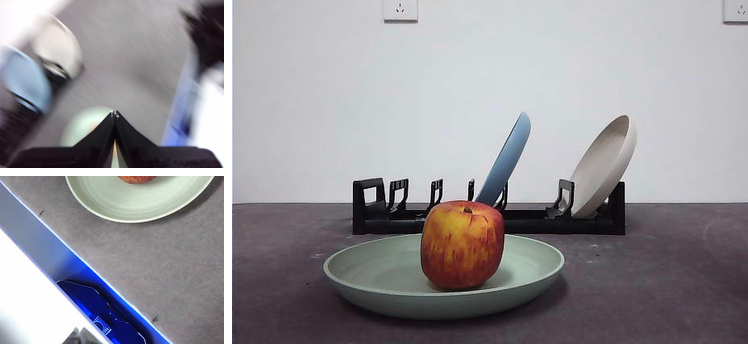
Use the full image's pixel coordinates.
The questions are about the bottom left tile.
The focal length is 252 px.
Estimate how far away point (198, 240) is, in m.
0.305
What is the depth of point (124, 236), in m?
0.332
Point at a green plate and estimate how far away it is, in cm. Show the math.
Location: (109, 196)
Edge pixels: (69, 188), (205, 188)
Size in the image = 205 − 69 = 136 px
Physical size ≈ 16.7 cm
Depth = focal length × physical size / size in the image = 252 × 16.7 / 136 = 30.9 cm
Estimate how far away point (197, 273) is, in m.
0.301
